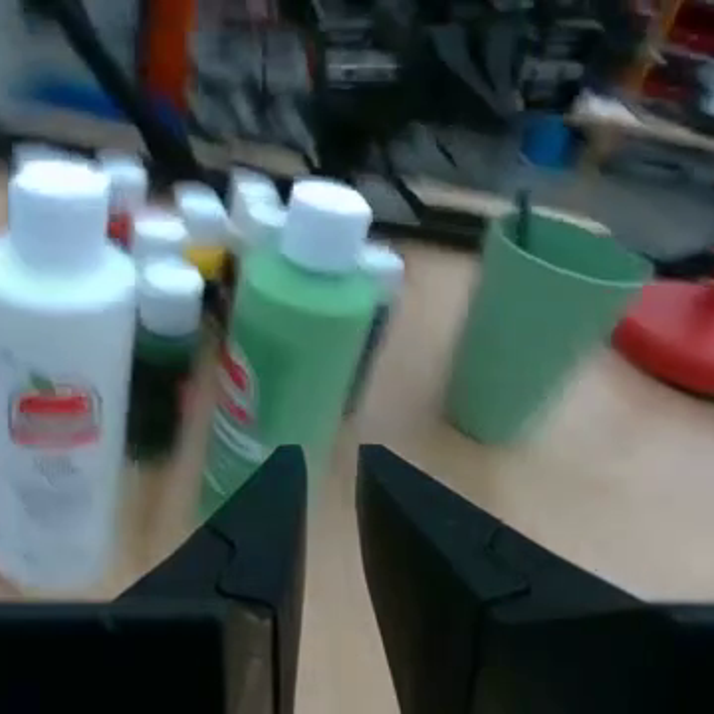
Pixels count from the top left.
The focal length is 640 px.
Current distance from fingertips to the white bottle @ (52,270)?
approx. 10.8 cm

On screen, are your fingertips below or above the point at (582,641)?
above

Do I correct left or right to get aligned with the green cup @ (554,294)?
right

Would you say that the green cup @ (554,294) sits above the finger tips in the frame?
yes

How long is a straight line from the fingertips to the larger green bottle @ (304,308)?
approx. 10.1 cm

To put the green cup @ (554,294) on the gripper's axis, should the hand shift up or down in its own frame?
down

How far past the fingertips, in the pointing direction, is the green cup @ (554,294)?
approx. 21.0 cm

